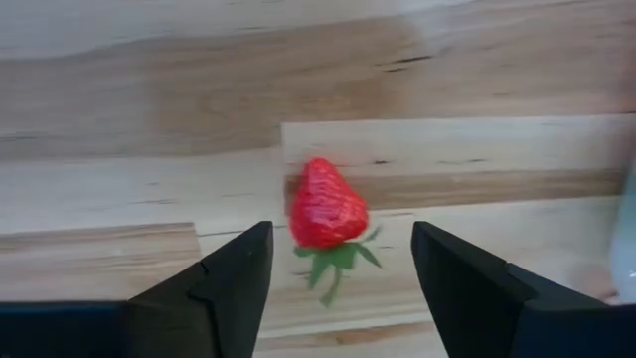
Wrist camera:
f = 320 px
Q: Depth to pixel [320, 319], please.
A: 19.2 cm.
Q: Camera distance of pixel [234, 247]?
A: 8.2 cm.
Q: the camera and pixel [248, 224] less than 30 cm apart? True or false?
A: True.
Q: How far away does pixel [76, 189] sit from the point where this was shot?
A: 12.4 cm.
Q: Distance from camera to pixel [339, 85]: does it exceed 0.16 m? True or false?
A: False.
